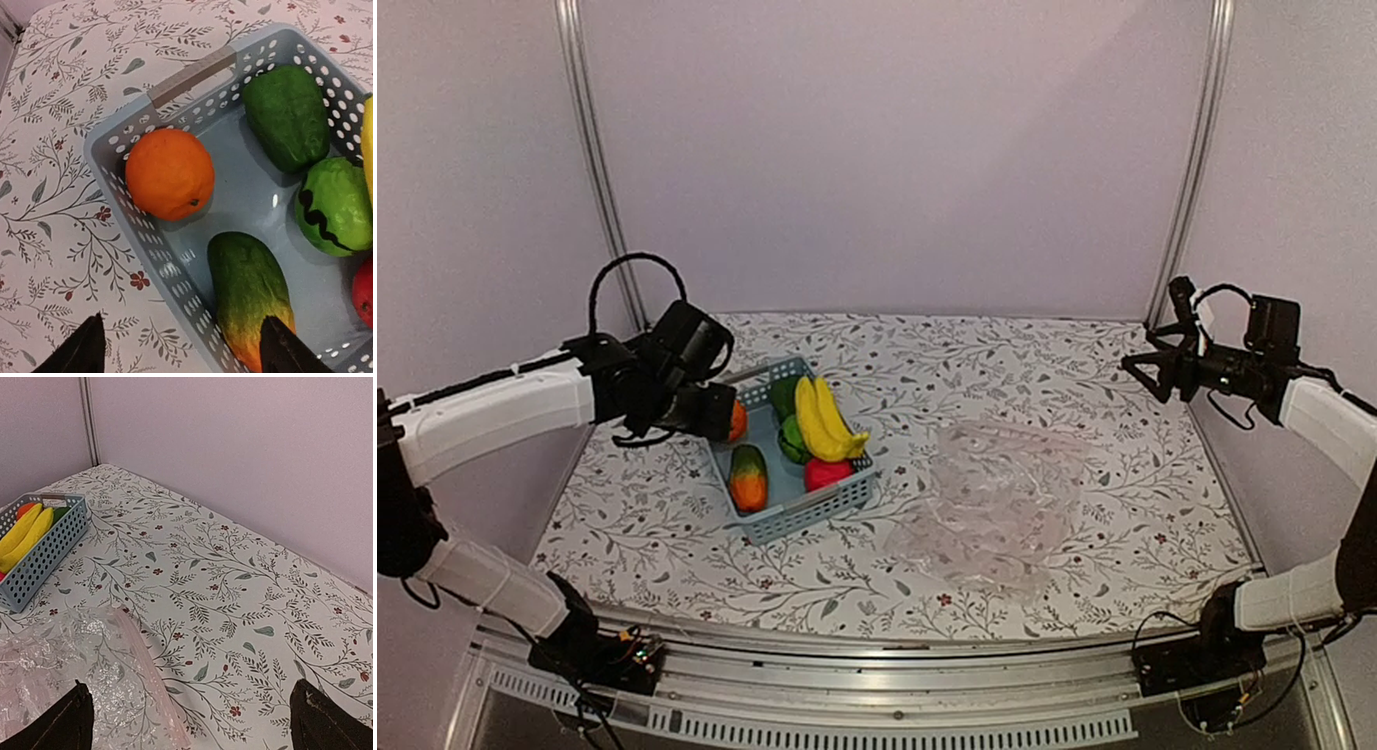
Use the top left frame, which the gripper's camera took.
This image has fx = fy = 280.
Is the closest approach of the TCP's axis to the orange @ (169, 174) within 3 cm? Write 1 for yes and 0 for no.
1
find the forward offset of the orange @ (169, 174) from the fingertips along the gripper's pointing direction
about 0.123 m
